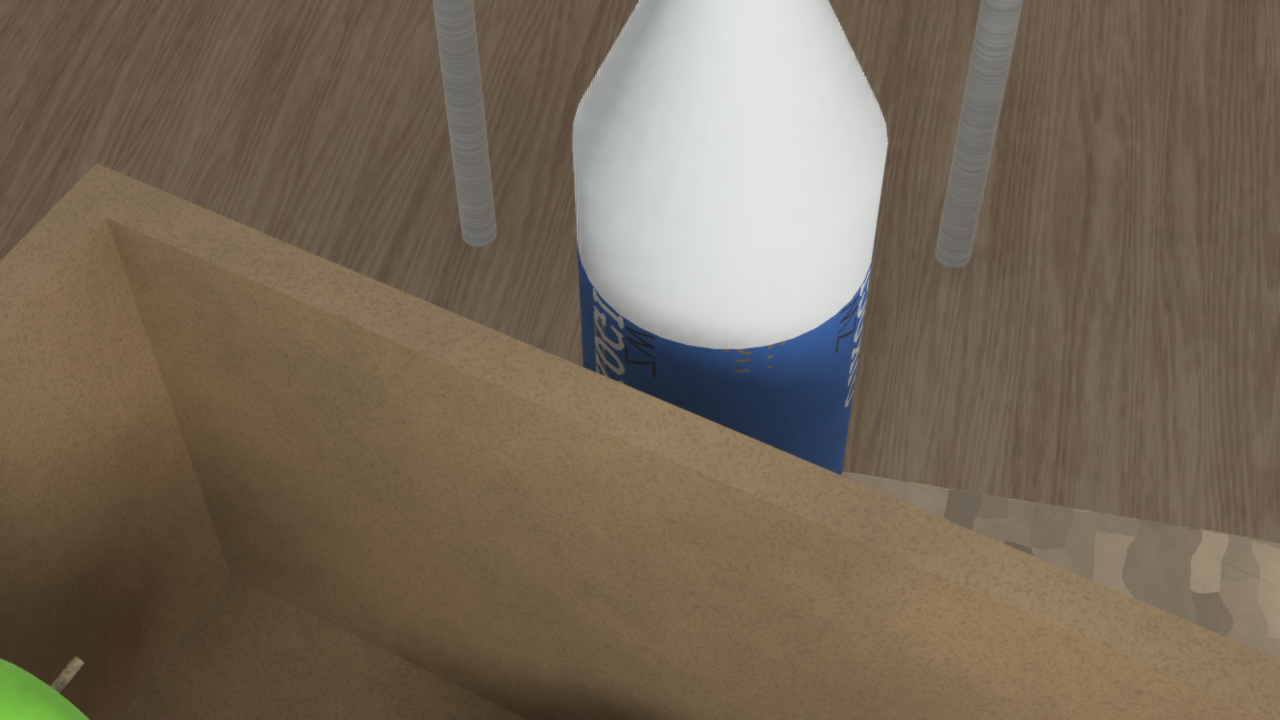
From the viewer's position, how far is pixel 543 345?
140.9 centimetres

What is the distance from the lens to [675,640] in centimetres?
46.4

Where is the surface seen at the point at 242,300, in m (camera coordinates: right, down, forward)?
(-0.097, -0.014, 0.445)

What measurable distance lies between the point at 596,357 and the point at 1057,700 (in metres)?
0.152

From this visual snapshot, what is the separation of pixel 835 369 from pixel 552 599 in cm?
9.5

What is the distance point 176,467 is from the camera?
0.524m

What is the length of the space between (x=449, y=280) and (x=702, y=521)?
1053mm

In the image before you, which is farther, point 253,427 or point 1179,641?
point 253,427

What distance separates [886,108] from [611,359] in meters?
1.135

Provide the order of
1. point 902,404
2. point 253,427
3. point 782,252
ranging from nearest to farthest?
1. point 782,252
2. point 253,427
3. point 902,404

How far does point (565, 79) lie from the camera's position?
62.61 inches

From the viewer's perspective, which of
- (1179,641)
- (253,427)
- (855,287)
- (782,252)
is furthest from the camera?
(253,427)

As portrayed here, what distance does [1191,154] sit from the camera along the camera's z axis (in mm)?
1530

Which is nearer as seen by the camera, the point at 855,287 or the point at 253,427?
the point at 855,287

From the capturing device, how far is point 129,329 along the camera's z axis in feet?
1.562

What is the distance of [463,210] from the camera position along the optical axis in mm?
1442

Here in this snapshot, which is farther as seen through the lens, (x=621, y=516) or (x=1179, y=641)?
(x=621, y=516)

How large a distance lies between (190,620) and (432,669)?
0.078 m

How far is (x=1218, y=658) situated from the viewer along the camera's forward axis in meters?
0.372

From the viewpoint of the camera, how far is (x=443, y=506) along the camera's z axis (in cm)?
47.3

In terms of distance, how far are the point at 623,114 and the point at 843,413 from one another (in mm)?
125

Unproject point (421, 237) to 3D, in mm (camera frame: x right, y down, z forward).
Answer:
(-176, -99, 1478)

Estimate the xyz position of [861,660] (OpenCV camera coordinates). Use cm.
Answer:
(5.1, 7.0, 42.6)
